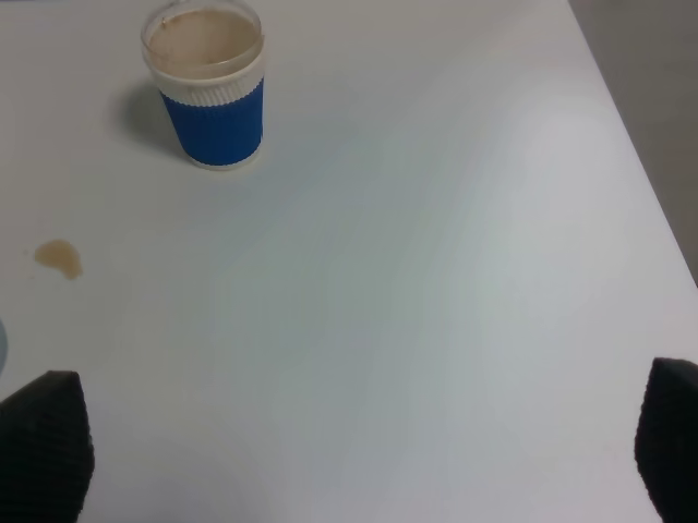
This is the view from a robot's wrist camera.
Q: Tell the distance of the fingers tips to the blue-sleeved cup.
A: 377 millimetres
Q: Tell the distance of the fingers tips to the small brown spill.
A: 346 millimetres
